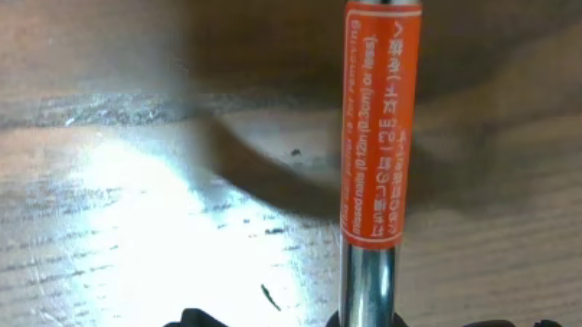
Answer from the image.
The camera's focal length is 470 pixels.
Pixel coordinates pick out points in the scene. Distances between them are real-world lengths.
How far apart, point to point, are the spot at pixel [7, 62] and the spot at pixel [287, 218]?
3 inches
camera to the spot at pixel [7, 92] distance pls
4 inches
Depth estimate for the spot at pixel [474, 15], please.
4 inches
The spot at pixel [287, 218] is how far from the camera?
5 inches
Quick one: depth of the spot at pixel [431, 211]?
5 inches
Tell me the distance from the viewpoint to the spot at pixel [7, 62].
4 inches
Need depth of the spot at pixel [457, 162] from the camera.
4 inches
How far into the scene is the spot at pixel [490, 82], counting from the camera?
4 inches
